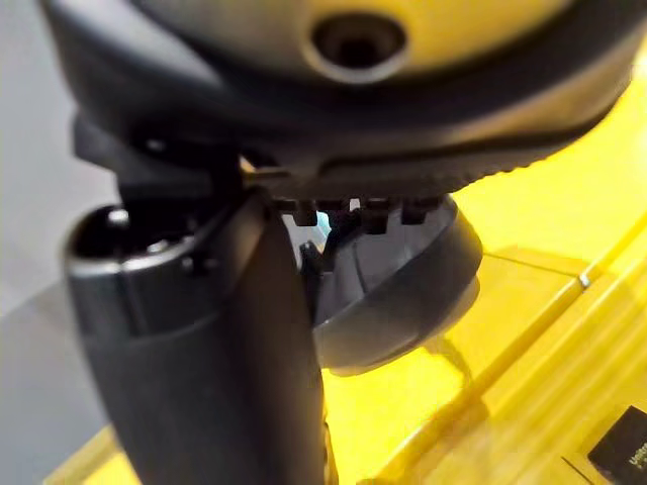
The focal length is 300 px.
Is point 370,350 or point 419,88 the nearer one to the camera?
point 419,88

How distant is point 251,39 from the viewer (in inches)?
1.68

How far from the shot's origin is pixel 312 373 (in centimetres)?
7.8

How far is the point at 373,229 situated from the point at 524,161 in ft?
0.224

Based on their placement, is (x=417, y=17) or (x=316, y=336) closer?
(x=417, y=17)

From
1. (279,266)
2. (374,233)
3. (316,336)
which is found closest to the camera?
(279,266)

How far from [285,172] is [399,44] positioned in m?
0.030

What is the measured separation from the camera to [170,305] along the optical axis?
0.046 m

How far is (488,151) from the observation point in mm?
57

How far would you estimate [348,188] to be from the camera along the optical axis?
0.070 metres

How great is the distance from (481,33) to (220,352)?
62 millimetres

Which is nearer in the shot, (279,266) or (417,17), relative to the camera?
(417,17)

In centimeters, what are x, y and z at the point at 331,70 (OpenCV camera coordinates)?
(0.0, -2.7, 4.6)

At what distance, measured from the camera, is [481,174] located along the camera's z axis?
0.066 meters

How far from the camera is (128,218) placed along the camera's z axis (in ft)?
0.169

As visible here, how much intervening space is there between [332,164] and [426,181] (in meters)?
0.023

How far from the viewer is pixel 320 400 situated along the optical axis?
0.273ft

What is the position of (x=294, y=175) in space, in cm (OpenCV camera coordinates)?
(-0.8, -1.5, 6.3)

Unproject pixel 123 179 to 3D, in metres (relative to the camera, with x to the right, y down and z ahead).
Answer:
(-0.037, -0.012, 0.054)

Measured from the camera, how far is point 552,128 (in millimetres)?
54

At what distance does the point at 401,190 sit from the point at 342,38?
0.123ft

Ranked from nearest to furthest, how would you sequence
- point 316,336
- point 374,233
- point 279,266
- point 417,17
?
point 417,17 < point 279,266 < point 374,233 < point 316,336

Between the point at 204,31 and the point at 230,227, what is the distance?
0.028m
